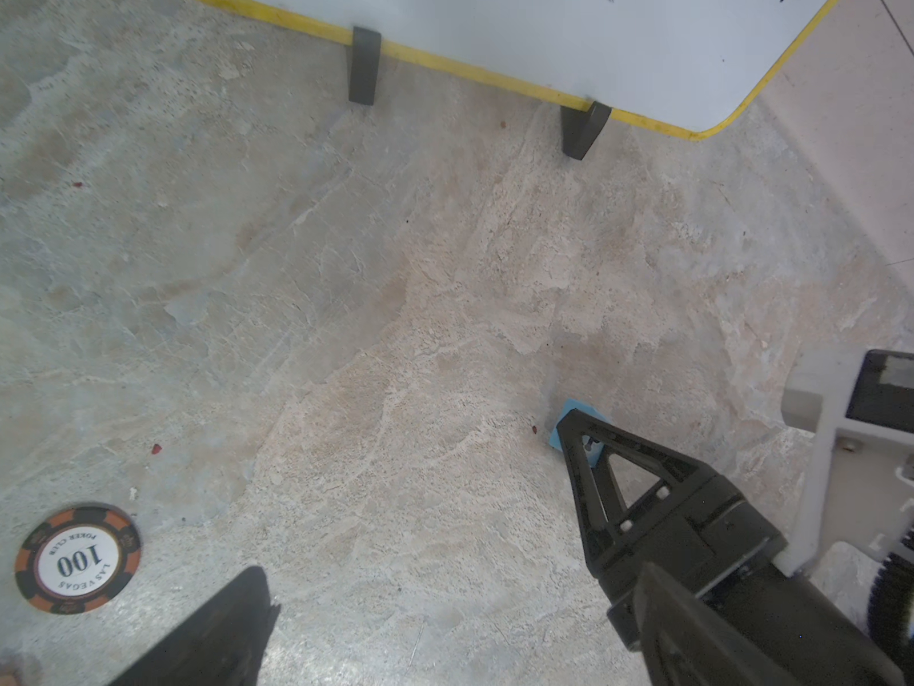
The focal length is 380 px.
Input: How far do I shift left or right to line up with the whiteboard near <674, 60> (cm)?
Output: Roughly 12.9 centimetres to the right.
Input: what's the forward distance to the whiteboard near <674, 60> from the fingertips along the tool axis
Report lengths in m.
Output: About 0.212 metres along the axis.
